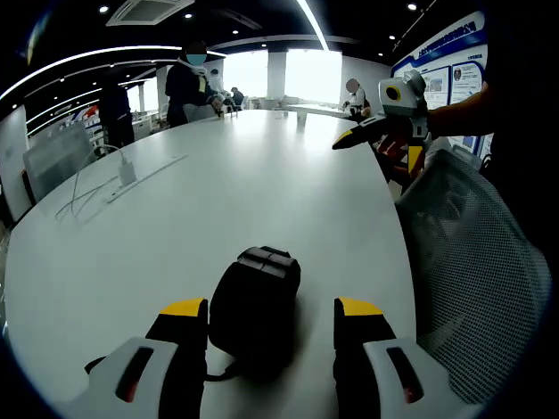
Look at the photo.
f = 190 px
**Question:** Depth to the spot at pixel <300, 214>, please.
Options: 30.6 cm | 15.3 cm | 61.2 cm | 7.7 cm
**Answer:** 30.6 cm

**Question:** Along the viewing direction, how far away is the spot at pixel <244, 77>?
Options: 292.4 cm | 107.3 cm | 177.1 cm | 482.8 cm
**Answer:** 482.8 cm

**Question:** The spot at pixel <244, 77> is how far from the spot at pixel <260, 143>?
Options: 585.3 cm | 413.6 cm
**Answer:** 585.3 cm

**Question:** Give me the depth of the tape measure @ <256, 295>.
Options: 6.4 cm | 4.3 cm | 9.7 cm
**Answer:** 9.7 cm

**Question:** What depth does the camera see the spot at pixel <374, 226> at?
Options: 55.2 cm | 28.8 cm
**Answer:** 28.8 cm

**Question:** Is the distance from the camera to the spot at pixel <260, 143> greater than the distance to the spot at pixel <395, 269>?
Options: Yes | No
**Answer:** Yes

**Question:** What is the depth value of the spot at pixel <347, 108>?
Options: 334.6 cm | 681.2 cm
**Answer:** 334.6 cm

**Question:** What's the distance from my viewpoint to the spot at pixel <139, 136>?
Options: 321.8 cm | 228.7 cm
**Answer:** 228.7 cm

